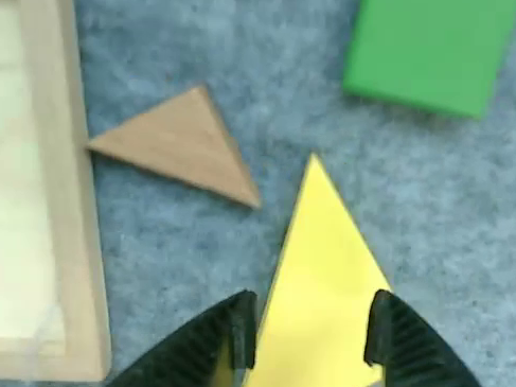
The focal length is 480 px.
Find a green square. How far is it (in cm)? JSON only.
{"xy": [434, 21], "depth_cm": 11.2}
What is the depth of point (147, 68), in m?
0.125
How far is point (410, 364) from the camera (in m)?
0.096
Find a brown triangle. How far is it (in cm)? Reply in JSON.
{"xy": [180, 140], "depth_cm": 12.2}
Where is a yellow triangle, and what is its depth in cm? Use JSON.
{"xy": [309, 368], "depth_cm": 15.0}
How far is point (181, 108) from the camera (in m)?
0.120
